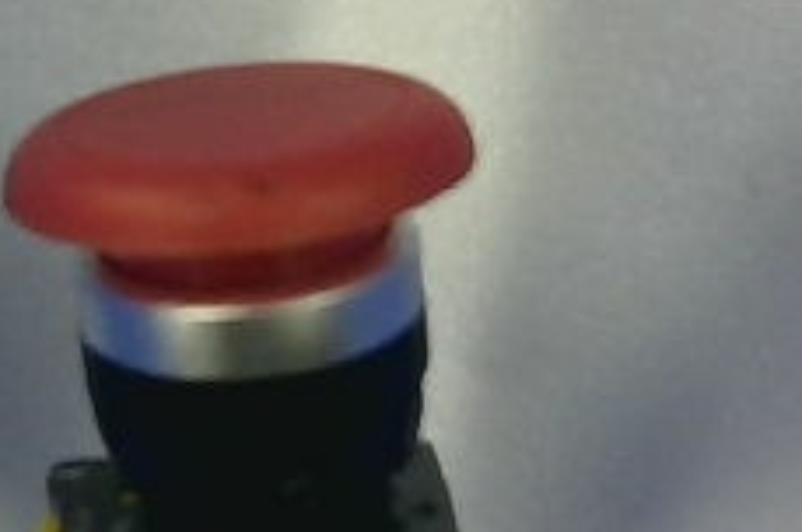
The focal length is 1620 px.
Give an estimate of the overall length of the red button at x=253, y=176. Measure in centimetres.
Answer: About 4.0 centimetres
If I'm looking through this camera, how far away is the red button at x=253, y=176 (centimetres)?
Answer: About 13.0 centimetres
